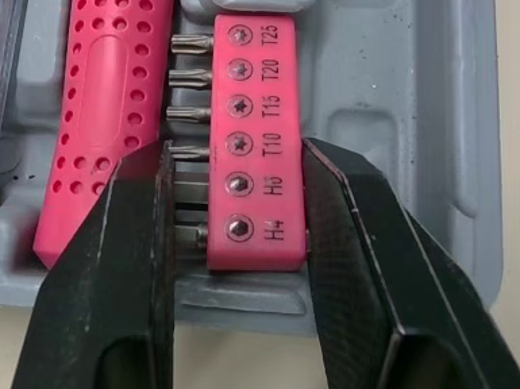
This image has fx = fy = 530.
the pink bit holder to the hammer dist	1.4 inches
the pink bit holder longest dimension	1.9 inches
the pink bit holder_width	0.6 inches
the pink bit holder camera depth	3.8 inches
the hammer depth (from camera)	4.1 inches
